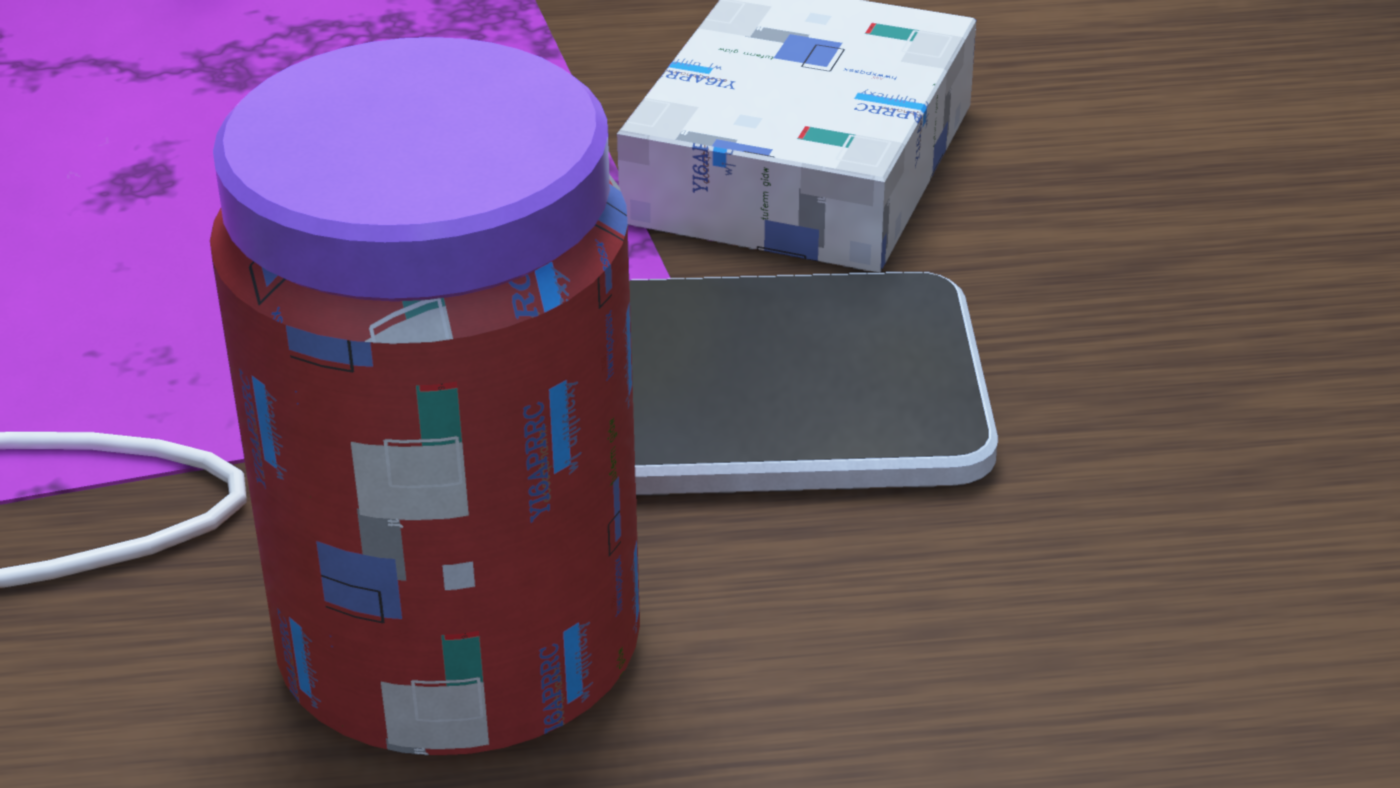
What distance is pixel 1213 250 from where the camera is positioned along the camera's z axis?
586 millimetres

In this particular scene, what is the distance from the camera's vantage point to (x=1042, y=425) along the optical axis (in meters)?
0.53

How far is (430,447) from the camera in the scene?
0.39 m

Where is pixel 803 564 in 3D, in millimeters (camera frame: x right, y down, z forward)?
(22, 36, 489)

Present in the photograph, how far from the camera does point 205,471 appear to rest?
516mm

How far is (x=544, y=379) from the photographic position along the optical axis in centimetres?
39.3

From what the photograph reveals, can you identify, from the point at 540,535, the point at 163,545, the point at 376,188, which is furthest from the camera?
the point at 163,545

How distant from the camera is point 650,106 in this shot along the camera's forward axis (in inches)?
23.15

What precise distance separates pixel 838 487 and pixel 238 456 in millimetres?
136

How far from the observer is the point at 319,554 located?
41.3 cm

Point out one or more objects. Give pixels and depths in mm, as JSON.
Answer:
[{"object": "box", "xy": [799, 127], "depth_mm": 579}]

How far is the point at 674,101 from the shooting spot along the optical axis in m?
0.59

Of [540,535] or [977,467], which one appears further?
[977,467]

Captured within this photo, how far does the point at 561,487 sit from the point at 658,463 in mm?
94

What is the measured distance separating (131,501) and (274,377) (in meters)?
0.13

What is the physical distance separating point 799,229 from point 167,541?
17.9 cm

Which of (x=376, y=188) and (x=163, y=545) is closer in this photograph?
(x=376, y=188)

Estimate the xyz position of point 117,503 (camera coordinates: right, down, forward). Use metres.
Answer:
(-0.129, 0.024, 0.507)
